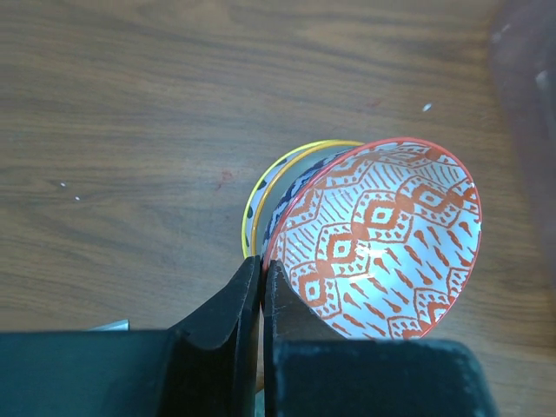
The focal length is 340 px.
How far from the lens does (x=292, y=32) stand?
281mm

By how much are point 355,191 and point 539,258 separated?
0.656ft

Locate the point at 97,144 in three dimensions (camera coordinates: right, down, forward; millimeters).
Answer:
(-156, -56, 282)

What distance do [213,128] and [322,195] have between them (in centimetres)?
14.1

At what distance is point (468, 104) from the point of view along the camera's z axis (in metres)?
0.277

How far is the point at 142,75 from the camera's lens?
282 millimetres

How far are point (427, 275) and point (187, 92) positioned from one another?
23.0 cm

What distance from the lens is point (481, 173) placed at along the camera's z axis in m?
0.276

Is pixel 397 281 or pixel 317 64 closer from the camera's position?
pixel 397 281

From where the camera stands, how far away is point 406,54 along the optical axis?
0.914ft

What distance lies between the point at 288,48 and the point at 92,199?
0.679ft

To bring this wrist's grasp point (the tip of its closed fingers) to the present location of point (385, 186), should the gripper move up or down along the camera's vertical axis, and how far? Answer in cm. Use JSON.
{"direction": "up", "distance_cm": 3.8}

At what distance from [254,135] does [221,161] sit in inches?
1.35

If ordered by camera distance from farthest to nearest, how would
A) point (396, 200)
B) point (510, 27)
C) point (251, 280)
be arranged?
point (510, 27) > point (396, 200) > point (251, 280)

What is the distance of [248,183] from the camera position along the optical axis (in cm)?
27.9

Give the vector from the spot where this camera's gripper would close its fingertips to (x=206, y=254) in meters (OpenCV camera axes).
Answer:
(-0.056, 0.011, 0.130)

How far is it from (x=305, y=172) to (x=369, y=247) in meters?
0.074

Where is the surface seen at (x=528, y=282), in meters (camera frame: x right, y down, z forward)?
(0.200, 0.058, 0.274)

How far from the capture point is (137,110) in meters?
0.282

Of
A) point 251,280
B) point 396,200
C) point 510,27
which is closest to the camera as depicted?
point 251,280

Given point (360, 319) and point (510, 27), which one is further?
point (510, 27)

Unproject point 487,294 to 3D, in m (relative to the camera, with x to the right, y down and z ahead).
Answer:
(0.167, 0.068, 0.274)

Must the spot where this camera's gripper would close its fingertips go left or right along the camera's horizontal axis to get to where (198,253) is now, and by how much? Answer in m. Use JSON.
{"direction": "left", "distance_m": 0.062}

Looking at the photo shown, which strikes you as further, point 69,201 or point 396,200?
point 69,201

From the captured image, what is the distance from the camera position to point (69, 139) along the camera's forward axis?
0.926 feet

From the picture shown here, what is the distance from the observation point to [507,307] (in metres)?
0.274

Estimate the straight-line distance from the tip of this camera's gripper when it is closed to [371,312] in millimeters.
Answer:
77
